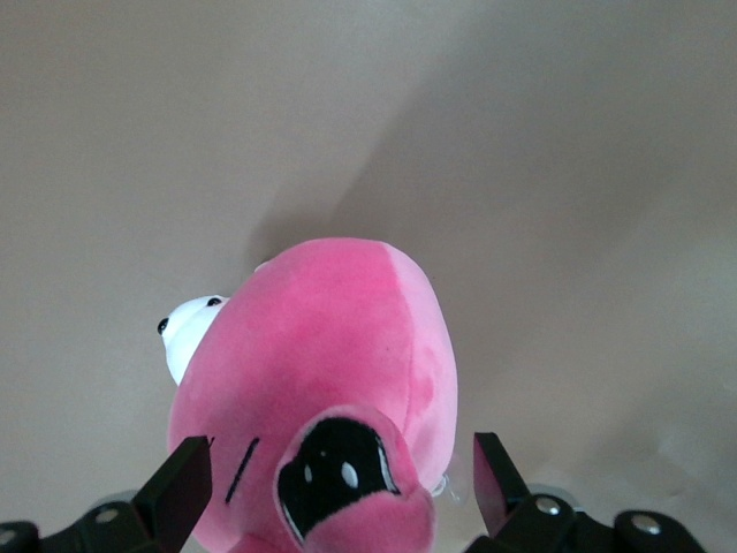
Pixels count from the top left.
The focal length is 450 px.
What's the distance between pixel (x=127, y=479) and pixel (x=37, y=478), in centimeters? 11.1
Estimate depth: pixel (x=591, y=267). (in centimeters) 49.4
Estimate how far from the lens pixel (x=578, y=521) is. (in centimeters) 10.1
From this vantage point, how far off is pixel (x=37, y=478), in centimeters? 56.2
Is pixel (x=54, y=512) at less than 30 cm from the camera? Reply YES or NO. NO.
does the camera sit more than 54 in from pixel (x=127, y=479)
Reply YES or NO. NO.
